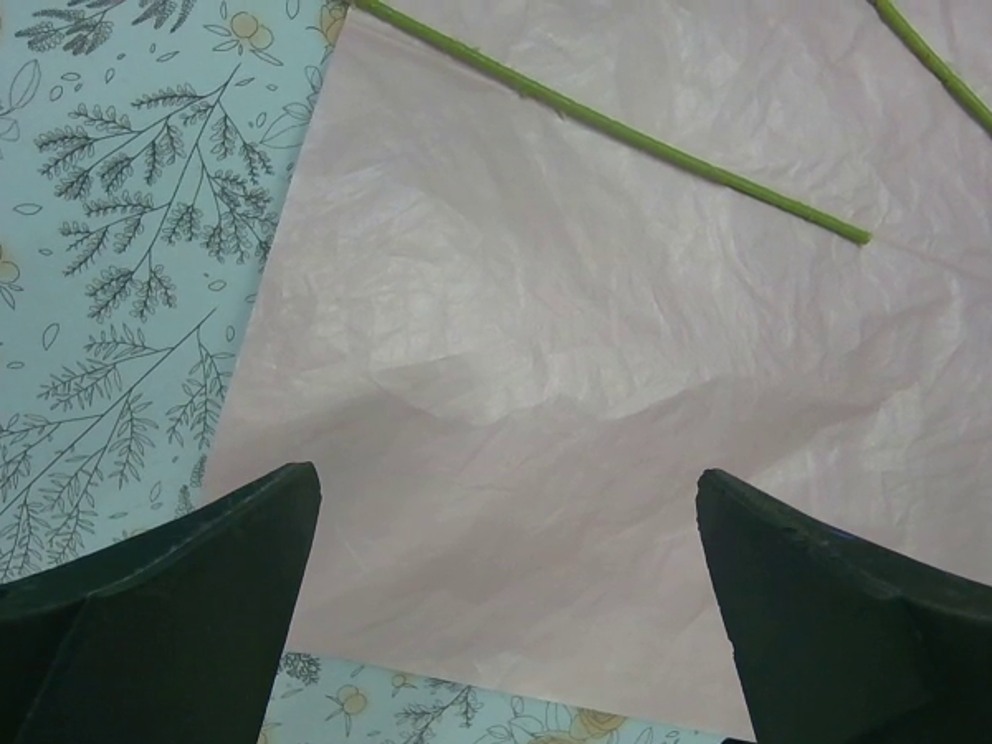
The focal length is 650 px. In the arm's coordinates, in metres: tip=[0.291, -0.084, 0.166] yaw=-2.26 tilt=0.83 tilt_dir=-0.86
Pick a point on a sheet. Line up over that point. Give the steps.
Sheet: pixel (521, 326)
Spot straight below the gripper: (448, 422)
Gap right in the image ~ 0.033 m
Gap up in the image ~ 0.043 m
Image right, in the arm's axes = (cos(yaw), sin(yaw)) = (cos(-2.26), sin(-2.26)) = (-0.636, -0.772)
Image up, in the arm's axes = (-sin(yaw), cos(yaw)) = (0.772, -0.636)
Move = gap right * image right + gap up * image up = 0.033 * (-0.636, -0.772) + 0.043 * (0.772, -0.636) = (0.012, -0.053) m
Target = tip + move = (0.291, -0.084) + (0.012, -0.053) = (0.303, -0.137) m
Distance to move = sqrt(0.012**2 + (-0.053)**2) = 0.054 m
Lined up before moving (within 0.02 m)? 0.054 >= 0.02, so no
